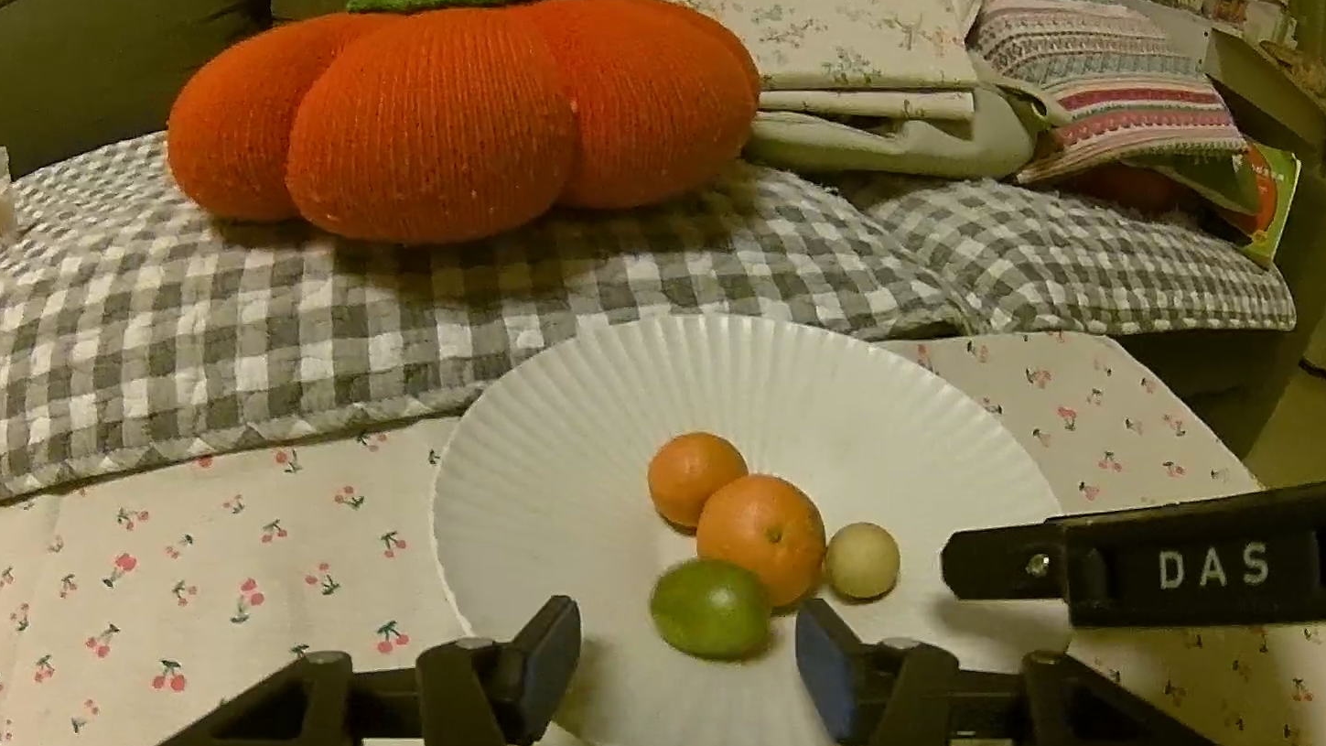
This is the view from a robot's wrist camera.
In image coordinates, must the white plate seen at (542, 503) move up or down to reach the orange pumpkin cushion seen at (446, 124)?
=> Up.
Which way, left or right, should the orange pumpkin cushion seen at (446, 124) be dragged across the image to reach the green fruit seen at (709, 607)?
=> Right.
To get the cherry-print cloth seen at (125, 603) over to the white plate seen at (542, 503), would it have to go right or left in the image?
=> Right.
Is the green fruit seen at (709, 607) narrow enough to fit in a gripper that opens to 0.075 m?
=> Yes.
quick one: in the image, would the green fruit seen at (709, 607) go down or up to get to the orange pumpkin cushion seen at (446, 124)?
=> Up.
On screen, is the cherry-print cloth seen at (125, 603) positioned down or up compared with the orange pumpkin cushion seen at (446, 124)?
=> Down.
